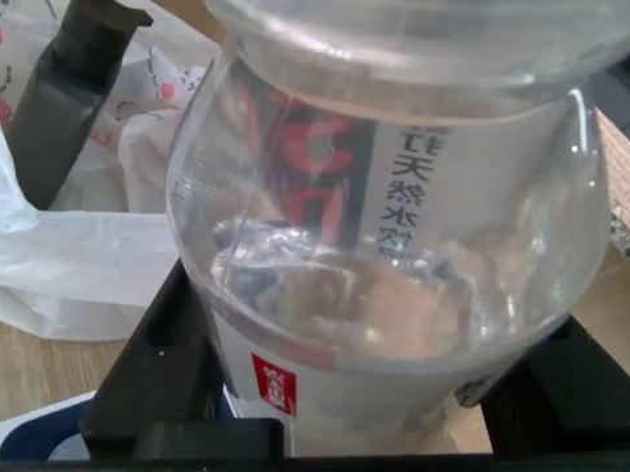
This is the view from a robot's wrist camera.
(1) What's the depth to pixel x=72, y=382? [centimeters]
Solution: That's 20.3 centimeters.
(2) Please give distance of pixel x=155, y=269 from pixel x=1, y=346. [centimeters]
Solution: roughly 7.9 centimeters
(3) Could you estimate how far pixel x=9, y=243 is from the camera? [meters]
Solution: Close to 0.167 meters.
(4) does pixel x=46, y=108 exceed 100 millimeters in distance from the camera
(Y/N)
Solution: Y
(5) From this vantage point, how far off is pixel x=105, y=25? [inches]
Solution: It's roughly 7.9 inches from the lens.
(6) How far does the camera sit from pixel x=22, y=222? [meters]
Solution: Roughly 0.163 meters.
